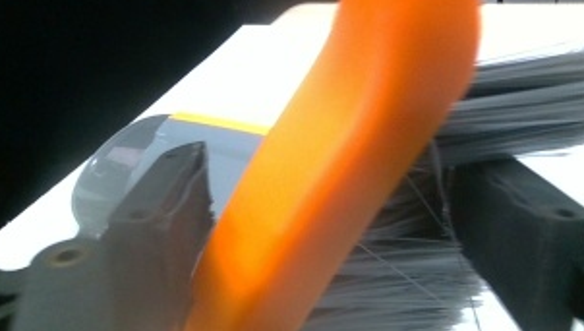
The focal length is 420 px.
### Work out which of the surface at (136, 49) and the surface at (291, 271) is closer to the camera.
surface at (291, 271)

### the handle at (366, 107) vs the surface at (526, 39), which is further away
surface at (526, 39)

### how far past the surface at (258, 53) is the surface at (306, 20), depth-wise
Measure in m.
0.069

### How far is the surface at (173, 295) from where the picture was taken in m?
0.075

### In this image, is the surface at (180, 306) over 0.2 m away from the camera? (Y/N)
N

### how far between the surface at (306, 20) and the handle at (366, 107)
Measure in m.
0.493

